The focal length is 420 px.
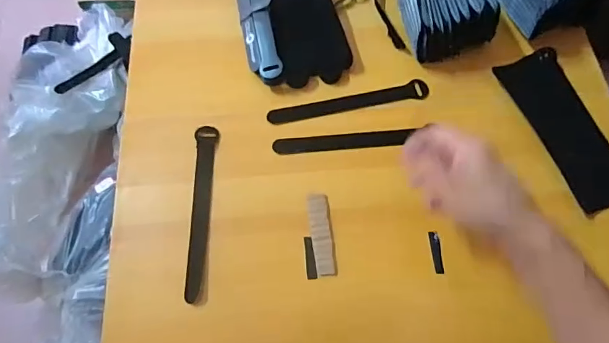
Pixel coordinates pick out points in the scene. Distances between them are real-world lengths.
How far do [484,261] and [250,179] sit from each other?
0.847 feet

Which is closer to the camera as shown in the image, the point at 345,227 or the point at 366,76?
the point at 345,227

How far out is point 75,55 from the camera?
0.90m

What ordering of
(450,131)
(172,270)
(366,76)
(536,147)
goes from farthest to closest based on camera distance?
1. (366,76)
2. (536,147)
3. (172,270)
4. (450,131)

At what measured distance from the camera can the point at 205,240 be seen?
1.468 feet

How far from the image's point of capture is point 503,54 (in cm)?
53.3

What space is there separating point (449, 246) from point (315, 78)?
0.25 m

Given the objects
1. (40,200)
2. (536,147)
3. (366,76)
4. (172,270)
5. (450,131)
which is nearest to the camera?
(450,131)

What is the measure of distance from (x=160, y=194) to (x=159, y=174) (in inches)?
0.90

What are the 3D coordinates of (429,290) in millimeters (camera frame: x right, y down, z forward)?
(131, 124, 440)

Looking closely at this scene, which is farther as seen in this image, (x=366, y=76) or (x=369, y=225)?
(x=366, y=76)

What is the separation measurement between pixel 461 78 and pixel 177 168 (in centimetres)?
35.8

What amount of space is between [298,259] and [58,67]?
28.99 inches

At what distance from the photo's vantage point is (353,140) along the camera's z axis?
19.47 inches

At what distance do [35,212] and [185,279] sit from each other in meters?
0.65

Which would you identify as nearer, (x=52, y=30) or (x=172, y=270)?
(x=172, y=270)

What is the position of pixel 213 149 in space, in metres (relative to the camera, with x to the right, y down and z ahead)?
(-0.106, -0.025, 0.486)

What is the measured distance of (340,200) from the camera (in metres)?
0.47

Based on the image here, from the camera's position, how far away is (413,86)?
0.52 metres

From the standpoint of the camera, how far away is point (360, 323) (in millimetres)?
447

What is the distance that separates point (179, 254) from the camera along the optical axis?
0.44m

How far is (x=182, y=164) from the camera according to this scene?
1.550 feet

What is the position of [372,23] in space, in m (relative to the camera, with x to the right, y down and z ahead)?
(0.089, -0.196, 0.555)
